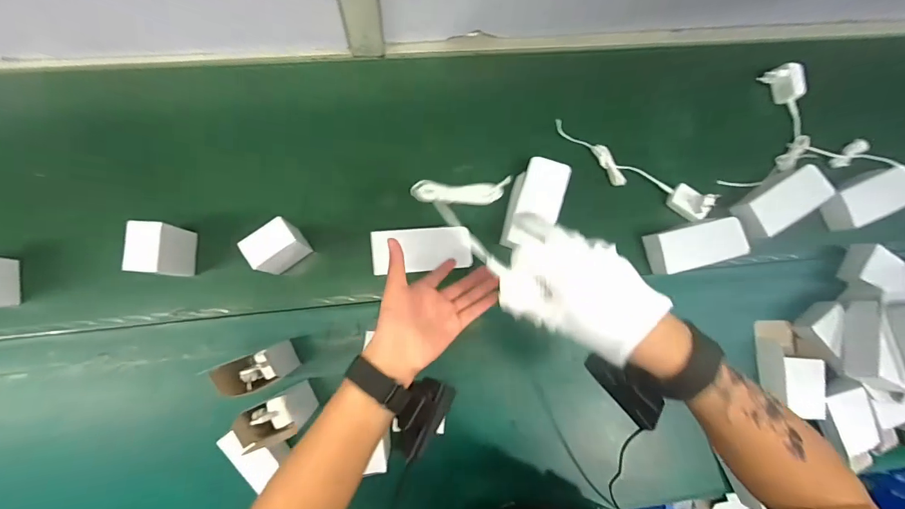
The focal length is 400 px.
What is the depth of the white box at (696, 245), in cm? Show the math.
Edges: (646, 258), (745, 234)
True size ≈ 16.4 cm
Size in the image = √((745 − 646)² + (258 − 234)²) = 102 px
Distance = focal length × true size / size in the image = 400 × 16.4 / 102 = 64.3 cm
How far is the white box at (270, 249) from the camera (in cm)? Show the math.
Edges: (249, 265), (300, 231)
True size ≈ 8.6 cm
Size in the image = √((300 − 249)² + (265 − 231)²) = 61 px
Distance = focal length × true size / size in the image = 400 × 8.6 / 61 = 56.4 cm
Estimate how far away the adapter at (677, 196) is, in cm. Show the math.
Edges: (556, 131), (714, 206)
True size ≈ 28.1 cm
Size in the image = √((714 − 556)² + (206 − 131)²) = 175 px
Distance = focal length × true size / size in the image = 400 × 28.1 / 175 = 64.2 cm
